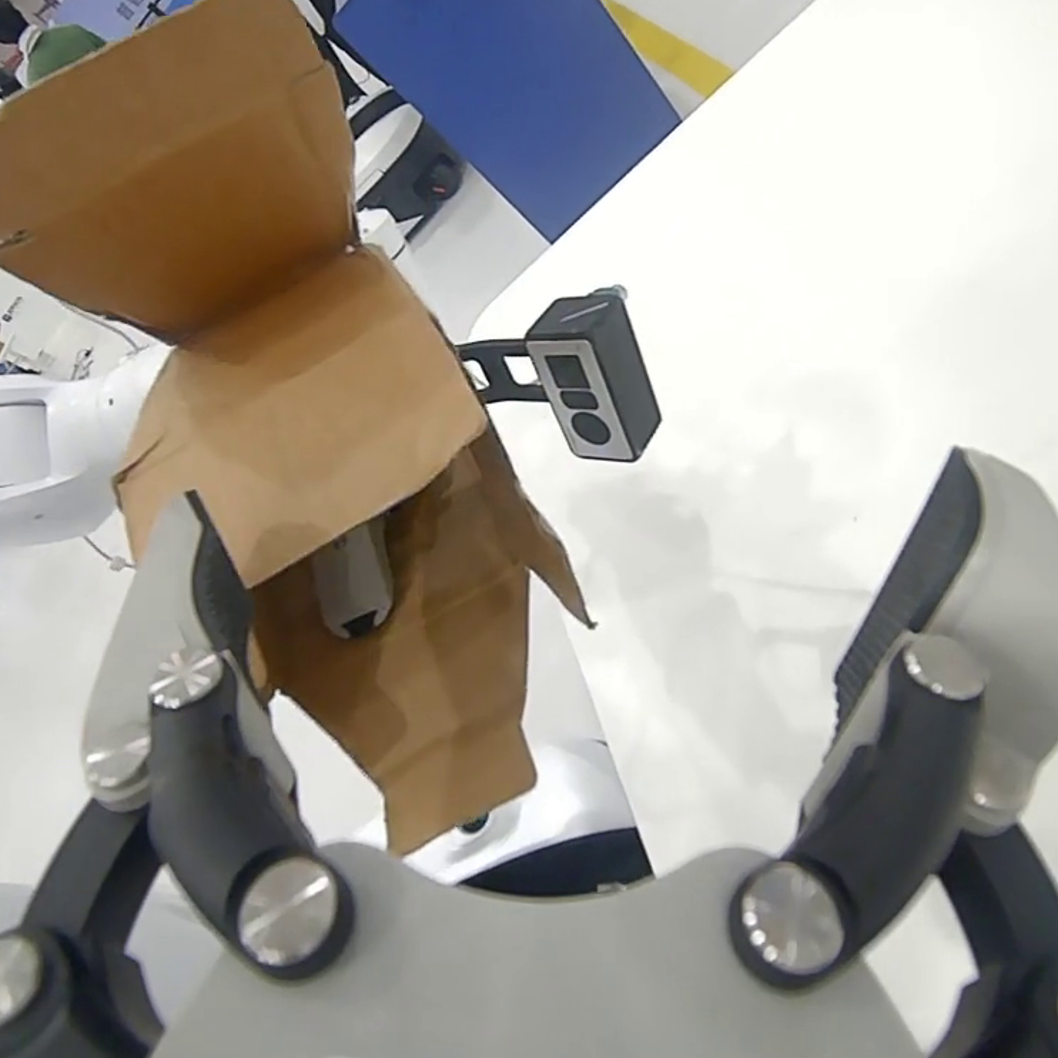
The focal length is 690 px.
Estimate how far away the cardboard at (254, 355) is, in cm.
15.2
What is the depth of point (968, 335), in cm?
39.6
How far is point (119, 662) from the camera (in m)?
0.087
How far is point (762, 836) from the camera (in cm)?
34.2
